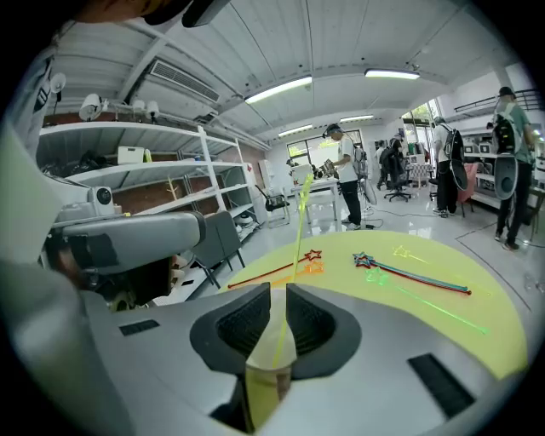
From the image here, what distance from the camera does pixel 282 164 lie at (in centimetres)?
499.2

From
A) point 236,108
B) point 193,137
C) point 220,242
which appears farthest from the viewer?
point 236,108

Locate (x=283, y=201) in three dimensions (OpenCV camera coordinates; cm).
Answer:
(19.9, -37.5, 283.6)

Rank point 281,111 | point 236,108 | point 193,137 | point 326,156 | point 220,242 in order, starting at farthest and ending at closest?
point 326,156 > point 281,111 > point 236,108 > point 193,137 > point 220,242

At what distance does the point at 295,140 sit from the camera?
4.671 m

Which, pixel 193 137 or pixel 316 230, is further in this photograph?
pixel 316 230

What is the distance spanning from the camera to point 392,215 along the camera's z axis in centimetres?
192.3

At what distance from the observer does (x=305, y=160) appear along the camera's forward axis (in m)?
4.881

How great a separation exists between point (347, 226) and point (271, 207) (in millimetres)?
1668

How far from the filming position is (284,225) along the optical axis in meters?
2.939

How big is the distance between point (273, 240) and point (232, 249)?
122.6 centimetres

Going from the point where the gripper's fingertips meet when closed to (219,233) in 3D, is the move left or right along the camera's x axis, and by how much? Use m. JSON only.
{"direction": "left", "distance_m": 0.482}

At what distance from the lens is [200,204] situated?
2.167 m

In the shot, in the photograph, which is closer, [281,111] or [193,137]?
[193,137]

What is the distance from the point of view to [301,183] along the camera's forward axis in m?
1.798

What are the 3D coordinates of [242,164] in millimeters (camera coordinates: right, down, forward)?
(-711, -1159, 2619)

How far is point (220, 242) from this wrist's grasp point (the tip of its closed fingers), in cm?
111.3

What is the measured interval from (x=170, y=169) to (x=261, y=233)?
2039 mm

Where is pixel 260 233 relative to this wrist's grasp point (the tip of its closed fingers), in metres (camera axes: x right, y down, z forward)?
(-0.321, 0.289, 2.683)

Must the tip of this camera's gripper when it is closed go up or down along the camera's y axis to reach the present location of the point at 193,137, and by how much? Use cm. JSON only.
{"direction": "up", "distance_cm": 123.4}

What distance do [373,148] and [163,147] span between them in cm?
682.8

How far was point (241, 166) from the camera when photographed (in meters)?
2.623

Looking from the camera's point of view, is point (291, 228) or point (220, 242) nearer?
point (220, 242)

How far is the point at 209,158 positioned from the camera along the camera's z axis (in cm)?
167.6

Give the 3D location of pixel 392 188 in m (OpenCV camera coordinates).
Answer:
(2.832, -0.712, 2.404)

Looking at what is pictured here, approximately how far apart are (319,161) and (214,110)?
416.8 centimetres

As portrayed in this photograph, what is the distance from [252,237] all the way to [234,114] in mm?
3108
